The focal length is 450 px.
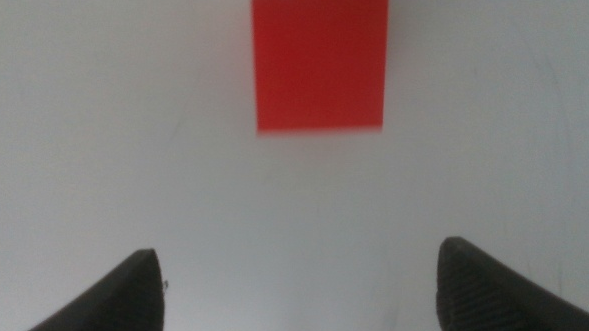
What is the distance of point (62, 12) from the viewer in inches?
8.00

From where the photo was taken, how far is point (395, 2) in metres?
0.20

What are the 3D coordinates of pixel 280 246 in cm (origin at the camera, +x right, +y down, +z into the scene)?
(-0.7, 4.3, 23.7)

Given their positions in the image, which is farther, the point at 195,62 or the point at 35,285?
the point at 35,285

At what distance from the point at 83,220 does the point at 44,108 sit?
5.9cm

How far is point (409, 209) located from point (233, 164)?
0.304ft

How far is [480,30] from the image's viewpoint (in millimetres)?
208

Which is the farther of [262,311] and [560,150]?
[262,311]

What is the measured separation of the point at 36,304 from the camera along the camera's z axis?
246 millimetres

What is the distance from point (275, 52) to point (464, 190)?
4.95 inches

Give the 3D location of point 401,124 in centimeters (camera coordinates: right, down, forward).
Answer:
(5.2, -2.0, 22.0)

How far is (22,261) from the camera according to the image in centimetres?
23.9

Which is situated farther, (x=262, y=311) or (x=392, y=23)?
(x=262, y=311)

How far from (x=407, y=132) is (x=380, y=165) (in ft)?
0.07

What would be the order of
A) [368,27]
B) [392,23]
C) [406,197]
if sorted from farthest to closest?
[406,197] → [392,23] → [368,27]

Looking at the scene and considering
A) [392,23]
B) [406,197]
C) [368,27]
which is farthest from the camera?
[406,197]

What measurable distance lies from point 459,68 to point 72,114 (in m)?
0.18

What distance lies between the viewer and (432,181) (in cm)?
22.9

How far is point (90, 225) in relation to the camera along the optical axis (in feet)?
0.76

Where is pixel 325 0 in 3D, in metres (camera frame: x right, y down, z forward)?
(0.011, -0.058, 0.159)

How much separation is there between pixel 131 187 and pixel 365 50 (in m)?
0.14

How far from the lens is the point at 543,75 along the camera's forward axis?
214 millimetres

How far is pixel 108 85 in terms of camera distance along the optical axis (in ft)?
0.70
